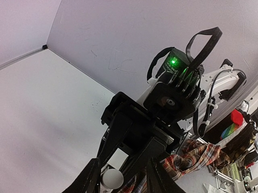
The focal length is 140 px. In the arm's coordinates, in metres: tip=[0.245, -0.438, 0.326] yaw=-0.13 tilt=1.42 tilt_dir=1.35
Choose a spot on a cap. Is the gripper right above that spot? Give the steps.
Cap: pixel (112, 178)
Spot straight below the gripper: (116, 169)
Offset right in the image ≈ -0.002 m
Offset up in the image ≈ -0.007 m
Image right, in the arm's axes = (cos(yaw), sin(yaw)) = (cos(-0.13), sin(-0.13)) = (0.992, -0.130)
Image up, in the arm's axes = (-sin(yaw), cos(yaw)) = (0.130, 0.992)
Move = offset right · image right + offset up · image up = -0.002 · (0.992, -0.130) + (-0.007) · (0.130, 0.992) = (-0.003, -0.007) m
Goal = tip + move = (0.245, -0.438) + (-0.003, -0.007) = (0.242, -0.445) m
Length of the move = √((-0.003)² + (-0.007)²) = 0.008 m
Lined up (within 0.02 m)? 0.008 < 0.02, so yes
